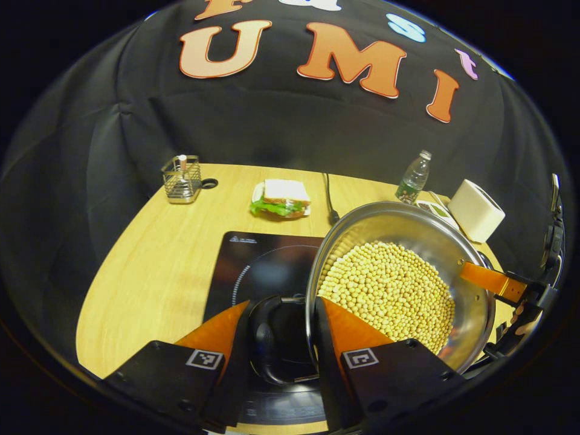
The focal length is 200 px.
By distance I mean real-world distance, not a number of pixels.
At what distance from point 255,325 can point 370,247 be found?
17.3 cm

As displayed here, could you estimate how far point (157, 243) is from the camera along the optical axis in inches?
11.52

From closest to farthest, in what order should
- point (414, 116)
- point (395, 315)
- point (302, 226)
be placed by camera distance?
1. point (395, 315)
2. point (302, 226)
3. point (414, 116)

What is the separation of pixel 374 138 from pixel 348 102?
17.9 cm

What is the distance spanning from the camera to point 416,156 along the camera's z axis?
658mm

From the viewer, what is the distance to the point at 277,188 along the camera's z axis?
44.2 cm

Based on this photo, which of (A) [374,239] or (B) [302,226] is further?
(B) [302,226]

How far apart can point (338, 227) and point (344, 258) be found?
0.057 m

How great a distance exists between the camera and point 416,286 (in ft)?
0.616

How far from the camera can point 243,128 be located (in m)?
0.570

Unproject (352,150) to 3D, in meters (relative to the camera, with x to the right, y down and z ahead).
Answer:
(0.230, -0.276, 0.644)

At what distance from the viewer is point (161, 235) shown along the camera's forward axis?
1.016 ft

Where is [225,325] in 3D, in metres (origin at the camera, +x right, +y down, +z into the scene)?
(-0.037, 0.072, 0.093)

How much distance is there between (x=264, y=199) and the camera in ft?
1.312

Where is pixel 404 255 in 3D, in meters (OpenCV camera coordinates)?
(0.155, 0.057, 0.224)

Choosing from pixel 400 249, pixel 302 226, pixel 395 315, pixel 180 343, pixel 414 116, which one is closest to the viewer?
pixel 180 343

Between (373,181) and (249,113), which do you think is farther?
(373,181)

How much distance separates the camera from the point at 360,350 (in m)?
0.061

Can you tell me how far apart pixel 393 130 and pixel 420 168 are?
294 millimetres

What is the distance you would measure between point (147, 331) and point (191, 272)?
0.437 ft

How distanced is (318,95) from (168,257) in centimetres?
63.5

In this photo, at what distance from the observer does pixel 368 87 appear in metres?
0.465

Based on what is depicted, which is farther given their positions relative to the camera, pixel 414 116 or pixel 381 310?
pixel 414 116
